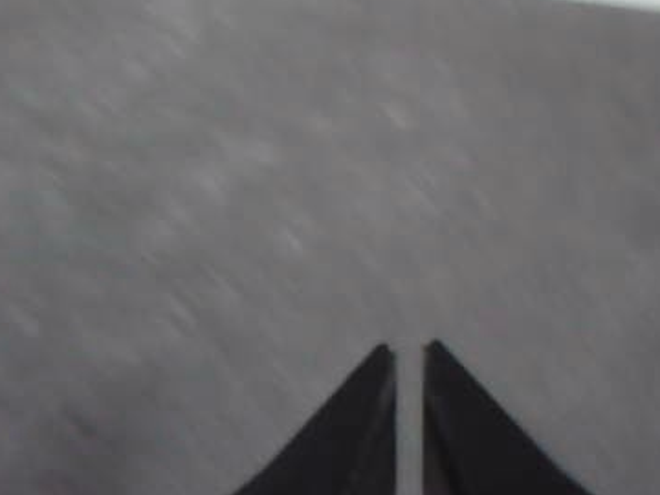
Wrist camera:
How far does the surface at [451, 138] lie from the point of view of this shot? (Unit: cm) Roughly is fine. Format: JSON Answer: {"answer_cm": 44}
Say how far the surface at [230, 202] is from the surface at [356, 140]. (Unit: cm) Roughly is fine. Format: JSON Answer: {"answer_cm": 9}
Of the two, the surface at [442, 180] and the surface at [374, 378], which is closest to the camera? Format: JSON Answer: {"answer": "surface at [374, 378]"}
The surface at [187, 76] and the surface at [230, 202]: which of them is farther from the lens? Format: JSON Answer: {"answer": "surface at [187, 76]"}
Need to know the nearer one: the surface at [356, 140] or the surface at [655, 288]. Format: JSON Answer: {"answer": "surface at [655, 288]"}
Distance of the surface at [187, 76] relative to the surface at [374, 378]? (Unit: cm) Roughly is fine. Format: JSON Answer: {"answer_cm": 40}
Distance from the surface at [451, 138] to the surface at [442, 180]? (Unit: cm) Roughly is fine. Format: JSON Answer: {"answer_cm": 5}
